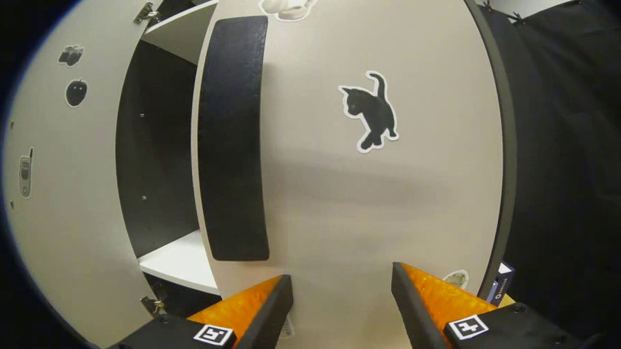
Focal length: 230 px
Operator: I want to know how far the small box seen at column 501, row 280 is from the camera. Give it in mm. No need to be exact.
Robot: About 246 mm from the camera.
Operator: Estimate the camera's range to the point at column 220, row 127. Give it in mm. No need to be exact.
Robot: The camera is 116 mm from the point at column 220, row 127.
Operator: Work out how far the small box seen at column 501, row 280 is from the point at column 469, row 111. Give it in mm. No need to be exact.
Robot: It comes to 350 mm.
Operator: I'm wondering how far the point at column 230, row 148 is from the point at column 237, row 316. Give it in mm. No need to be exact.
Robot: I get 98 mm.
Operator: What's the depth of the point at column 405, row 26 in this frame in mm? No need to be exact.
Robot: About 132 mm.
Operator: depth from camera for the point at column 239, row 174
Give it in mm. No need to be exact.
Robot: 119 mm from the camera.
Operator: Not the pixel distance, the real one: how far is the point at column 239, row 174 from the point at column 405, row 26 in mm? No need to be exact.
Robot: Around 173 mm, point to point.
